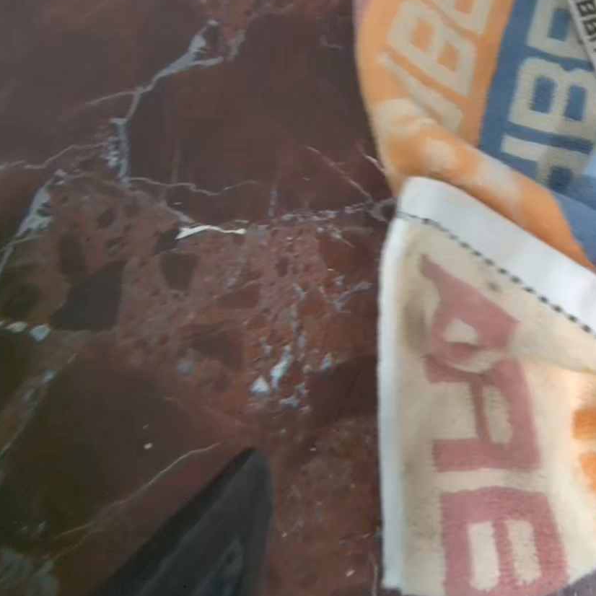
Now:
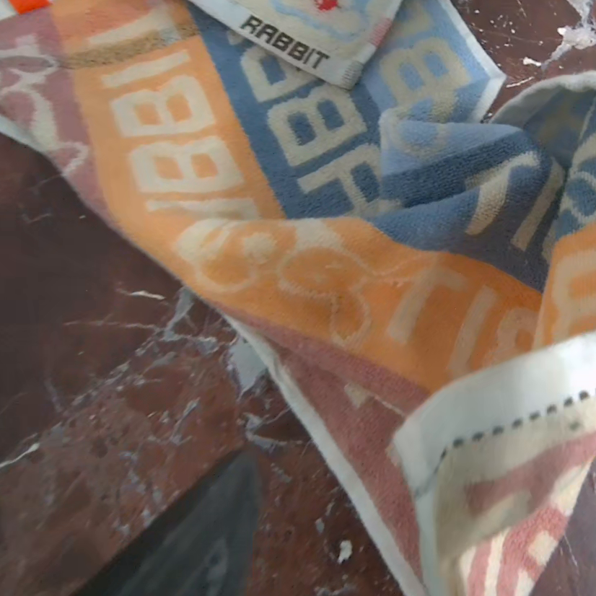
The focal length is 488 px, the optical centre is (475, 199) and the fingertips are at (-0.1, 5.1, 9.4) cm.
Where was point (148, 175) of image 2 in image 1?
[402, 30]
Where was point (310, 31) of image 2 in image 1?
out of view
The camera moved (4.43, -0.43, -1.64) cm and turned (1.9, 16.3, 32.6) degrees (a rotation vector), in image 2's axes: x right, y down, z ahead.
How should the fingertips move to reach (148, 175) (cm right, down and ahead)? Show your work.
In image 1: (402, 30)
Lens distortion: small, but non-square pixels can throw off triangulation
Estimated depth ≈ 21.4 cm
Right of the camera = (x - centre x) · depth / focal length = (148 - 475) · 21.4 / 488 = -14.3 cm
Down from the camera = (y - centre y) · depth / focal length = (175 - 199) · 21.4 / 488 = -1.1 cm
From the fingertips = (right, down, depth) - fingertips = (-14.3, -1.1, 21.4) - (-0.1, 5.1, 9.4) = (-14.2, -6.2, 12.0) cm
Between the fingers? no
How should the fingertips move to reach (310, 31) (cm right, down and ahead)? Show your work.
In image 1: out of view, so can't triangulate
Estimated depth ≈ 25.3 cm
Right of the camera ≈ -8.6 cm
Down from the camera ≈ -8.1 cm
From the fingertips = (right, down, depth) - fingertips = (-8.6, -8.1, 25.3) - (-0.1, 5.1, 9.4) = (-8.5, -13.2, 15.9) cm
Between the fingers? no
